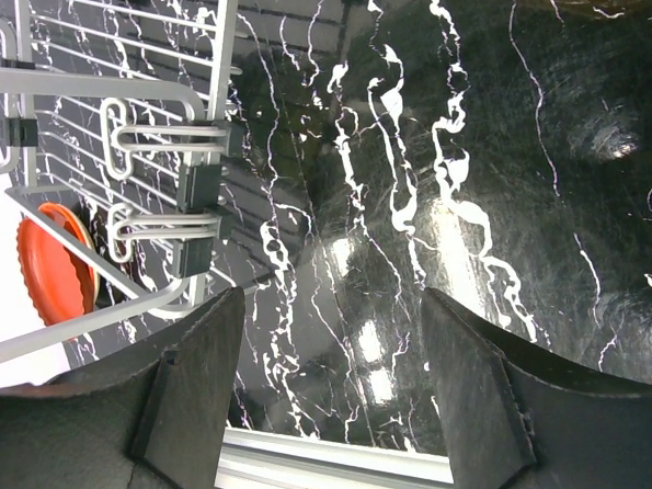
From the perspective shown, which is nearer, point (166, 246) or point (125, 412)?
point (125, 412)

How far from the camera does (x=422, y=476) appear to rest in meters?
0.331

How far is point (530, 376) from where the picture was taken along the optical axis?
72 mm

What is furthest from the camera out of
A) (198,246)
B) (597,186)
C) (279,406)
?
(279,406)

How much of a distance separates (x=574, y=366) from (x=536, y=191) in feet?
0.595

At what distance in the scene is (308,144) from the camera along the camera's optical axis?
32.6cm

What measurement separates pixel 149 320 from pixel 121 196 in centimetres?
15.3

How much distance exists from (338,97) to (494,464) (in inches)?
10.46

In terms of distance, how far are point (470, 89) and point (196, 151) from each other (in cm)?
17.6

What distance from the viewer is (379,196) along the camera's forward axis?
299mm

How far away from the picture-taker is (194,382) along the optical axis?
9.8 centimetres

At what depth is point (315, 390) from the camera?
37.9cm

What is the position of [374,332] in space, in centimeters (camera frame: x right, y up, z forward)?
(3.7, -6.7, 32.7)

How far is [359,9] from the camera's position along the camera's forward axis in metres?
0.278

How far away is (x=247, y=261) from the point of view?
39.6 cm

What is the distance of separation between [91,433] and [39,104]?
0.663 meters

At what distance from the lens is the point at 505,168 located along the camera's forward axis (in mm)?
245

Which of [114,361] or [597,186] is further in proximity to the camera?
[597,186]

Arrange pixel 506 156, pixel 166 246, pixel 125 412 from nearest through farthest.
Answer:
pixel 125 412 → pixel 506 156 → pixel 166 246

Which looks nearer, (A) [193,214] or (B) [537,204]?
(B) [537,204]

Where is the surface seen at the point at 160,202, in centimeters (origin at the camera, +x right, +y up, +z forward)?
(-17.5, 4.5, 45.8)

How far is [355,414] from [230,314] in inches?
10.31

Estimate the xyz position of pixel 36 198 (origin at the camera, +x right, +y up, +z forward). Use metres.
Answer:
(-0.433, 0.068, 0.646)
